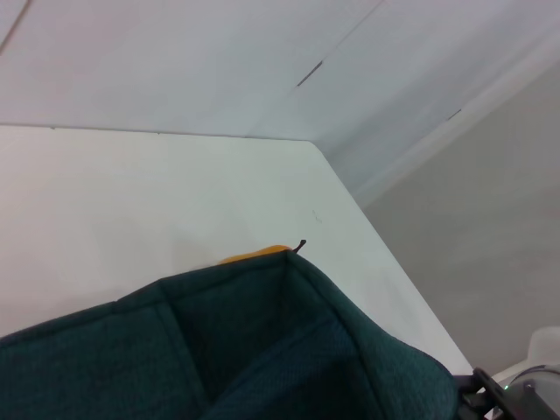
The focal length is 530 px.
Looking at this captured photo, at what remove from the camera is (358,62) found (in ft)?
2.322

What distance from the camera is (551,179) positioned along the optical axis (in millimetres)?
1409

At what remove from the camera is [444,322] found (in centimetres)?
157.3

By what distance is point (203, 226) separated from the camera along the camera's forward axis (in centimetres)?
55.6

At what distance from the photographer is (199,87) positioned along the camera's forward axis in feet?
1.814

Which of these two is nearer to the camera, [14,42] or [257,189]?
[14,42]

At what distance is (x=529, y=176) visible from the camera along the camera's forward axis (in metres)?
1.427

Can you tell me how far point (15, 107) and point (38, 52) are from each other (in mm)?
62

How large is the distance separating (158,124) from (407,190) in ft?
3.639

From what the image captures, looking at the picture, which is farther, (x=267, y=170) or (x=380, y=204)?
(x=380, y=204)

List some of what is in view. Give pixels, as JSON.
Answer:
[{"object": "teal fabric", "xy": [263, 351]}]

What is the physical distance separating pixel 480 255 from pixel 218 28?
1.234m

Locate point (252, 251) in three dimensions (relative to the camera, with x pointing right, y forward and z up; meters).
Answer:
(-0.025, 0.594, -0.044)

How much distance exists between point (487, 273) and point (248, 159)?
1040mm

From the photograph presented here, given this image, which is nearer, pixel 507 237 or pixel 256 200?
pixel 256 200

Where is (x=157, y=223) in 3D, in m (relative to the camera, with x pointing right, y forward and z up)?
(-0.111, 0.507, -0.011)

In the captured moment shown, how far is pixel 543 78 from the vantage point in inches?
54.42

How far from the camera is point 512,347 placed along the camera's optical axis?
150.1 cm
